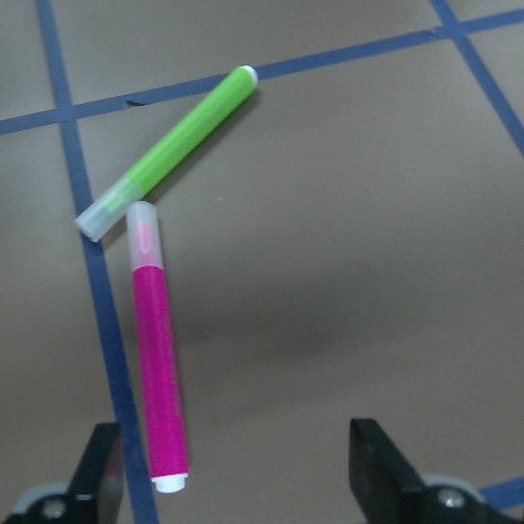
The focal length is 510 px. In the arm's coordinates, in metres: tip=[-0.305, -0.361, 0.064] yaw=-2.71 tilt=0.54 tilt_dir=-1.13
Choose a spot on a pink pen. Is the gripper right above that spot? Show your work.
Pink pen: pixel (168, 464)
Spot straight below the gripper: (226, 459)
Error right in the image ≈ -0.024 m
Error up in the image ≈ -0.002 m
Image right, in the arm's axes = (cos(yaw), sin(yaw)) = (cos(-2.71), sin(-2.71)) = (-0.908, -0.418)
Image up, in the arm's axes = (-sin(yaw), cos(yaw)) = (0.418, -0.908)
Move = error right × image right + error up × image up = -0.024 × (-0.908, -0.418) + (-0.002) × (0.418, -0.908) = (0.021, 0.012) m
New position = tip + move = (-0.305, -0.361) + (0.021, 0.012) = (-0.284, -0.349) m
Distance to move = √(0.021² + 0.012²) = 0.024 m
Lined up (within 0.02 m)? 0.024 ≥ 0.02, so no
